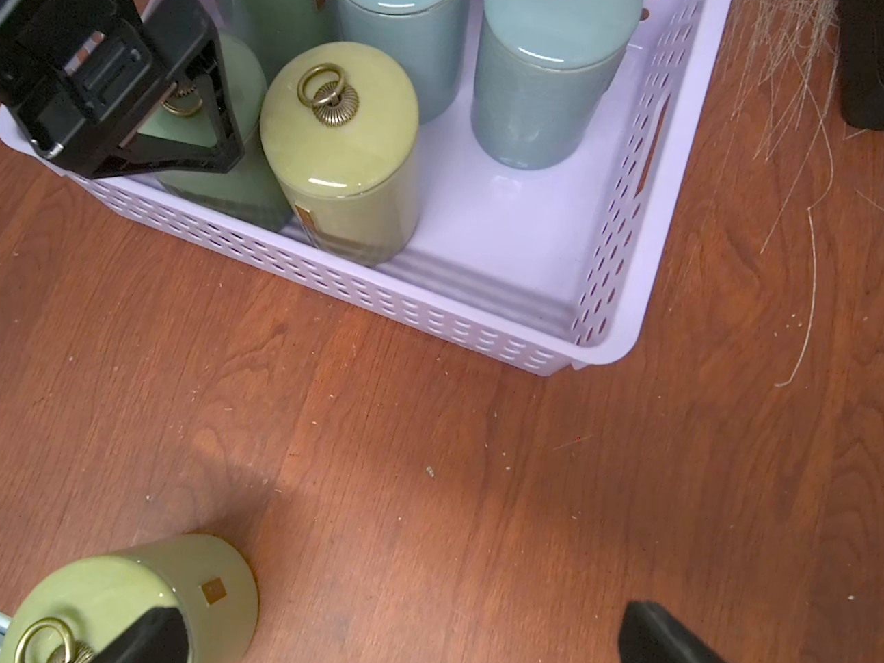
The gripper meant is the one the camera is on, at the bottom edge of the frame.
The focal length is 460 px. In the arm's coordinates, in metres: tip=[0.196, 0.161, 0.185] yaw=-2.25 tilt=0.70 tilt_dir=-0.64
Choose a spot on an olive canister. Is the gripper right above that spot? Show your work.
Olive canister: pixel (113, 601)
Spot straight below the gripper: (417, 542)
Gap right in the image ~ -0.119 m
Gap up in the image ~ -0.014 m
Image right, in the arm's axes = (cos(yaw), sin(yaw)) = (cos(-2.25), sin(-2.25)) = (-0.628, -0.778)
Image up, in the arm's axes = (-sin(yaw), cos(yaw)) = (0.778, -0.628)
Move = gap right * image right + gap up * image up = -0.119 * (-0.628, -0.778) + (-0.014) * (0.778, -0.628) = (0.064, 0.101) m
Target = tip + move = (0.196, 0.161) + (0.064, 0.101) = (0.260, 0.262) m
Length of the move = sqrt(0.064**2 + 0.101**2) = 0.120 m
Lined up (within 0.02 m)? 0.120 >= 0.02, so no
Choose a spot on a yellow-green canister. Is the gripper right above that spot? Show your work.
Yellow-green canister: pixel (338, 126)
Spot straight below the gripper: (417, 542)
Gap right in the image ~ -0.036 m
Gap up in the image ~ 0.180 m
Image right, in the arm's axes = (cos(yaw), sin(yaw)) = (cos(-2.25), sin(-2.25)) = (-0.628, -0.778)
Image up, in the arm's axes = (-sin(yaw), cos(yaw)) = (0.778, -0.628)
Move = gap right * image right + gap up * image up = -0.036 * (-0.628, -0.778) + 0.180 * (0.778, -0.628) = (0.163, -0.085) m
Target = tip + move = (0.196, 0.161) + (0.163, -0.085) = (0.359, 0.076) m
Length of the move = sqrt(0.163**2 + (-0.085)**2) = 0.184 m
Lined up (within 0.02 m)? 0.184 >= 0.02, so no
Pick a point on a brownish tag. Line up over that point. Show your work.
Brownish tag: pixel (308, 219)
Spot straight below the gripper: (417, 542)
Gap right in the image ~ -0.058 m
Gap up in the image ~ 0.158 m
Image right, in the arm's axes = (cos(yaw), sin(yaw)) = (cos(-2.25), sin(-2.25)) = (-0.628, -0.778)
Image up, in the arm's axes = (-sin(yaw), cos(yaw)) = (0.778, -0.628)
Move = gap right * image right + gap up * image up = -0.058 * (-0.628, -0.778) + 0.158 * (0.778, -0.628) = (0.159, -0.054) m
Target = tip + move = (0.196, 0.161) + (0.159, -0.054) = (0.355, 0.107) m
Length of the move = sqrt(0.159**2 + (-0.054)**2) = 0.168 m
Lined up before moving (within 0.02 m)? 0.168 >= 0.02, so no
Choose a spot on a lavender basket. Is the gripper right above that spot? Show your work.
Lavender basket: pixel (483, 315)
Spot straight below the gripper: (417, 542)
Gap right in the image ~ 0.030 m
Gap up in the image ~ 0.099 m
Image right, in the arm's axes = (cos(yaw), sin(yaw)) = (cos(-2.25), sin(-2.25)) = (-0.628, -0.778)
Image up, in the arm's axes = (-sin(yaw), cos(yaw)) = (0.778, -0.628)
Move = gap right * image right + gap up * image up = 0.030 * (-0.628, -0.778) + 0.099 * (0.778, -0.628) = (0.058, -0.086) m
Target = tip + move = (0.196, 0.161) + (0.058, -0.086) = (0.254, 0.075) m
Length of the move = sqrt(0.058**2 + (-0.086)**2) = 0.104 m
Lined up (within 0.02 m)? 0.104 >= 0.02, so no
